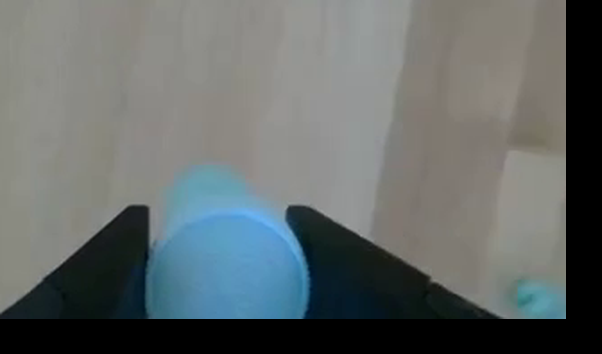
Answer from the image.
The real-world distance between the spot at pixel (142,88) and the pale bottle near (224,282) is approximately 146 mm.
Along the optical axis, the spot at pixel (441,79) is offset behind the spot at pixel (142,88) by 170 mm.
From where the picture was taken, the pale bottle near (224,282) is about 83 mm away.
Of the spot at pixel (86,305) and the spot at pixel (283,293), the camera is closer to the spot at pixel (86,305).
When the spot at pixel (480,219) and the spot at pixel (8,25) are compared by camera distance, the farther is the spot at pixel (480,219).
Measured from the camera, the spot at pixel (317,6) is 222 mm away.
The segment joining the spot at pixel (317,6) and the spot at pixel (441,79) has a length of 184 mm.
